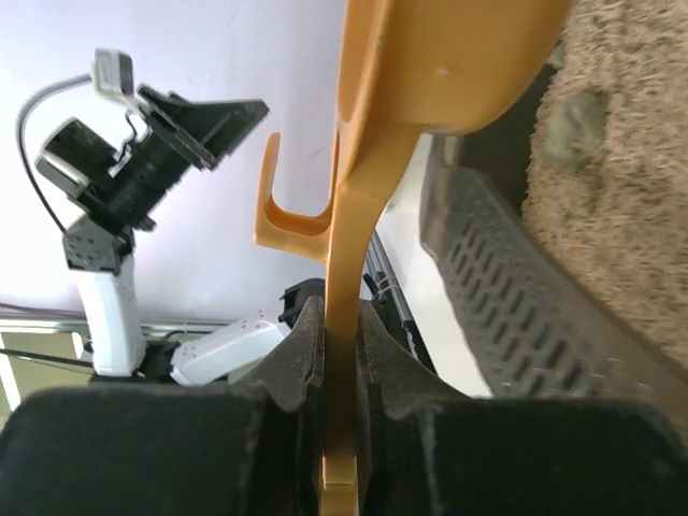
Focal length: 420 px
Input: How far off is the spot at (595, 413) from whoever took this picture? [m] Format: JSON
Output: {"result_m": 0.034}
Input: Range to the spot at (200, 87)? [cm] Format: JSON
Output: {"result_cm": 74.0}
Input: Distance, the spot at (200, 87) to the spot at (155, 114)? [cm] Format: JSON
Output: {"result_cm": 36.4}
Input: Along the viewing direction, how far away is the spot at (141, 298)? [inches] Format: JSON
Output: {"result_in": 36.4}
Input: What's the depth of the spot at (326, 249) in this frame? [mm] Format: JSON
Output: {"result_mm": 105}
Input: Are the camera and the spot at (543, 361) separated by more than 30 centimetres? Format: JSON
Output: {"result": false}
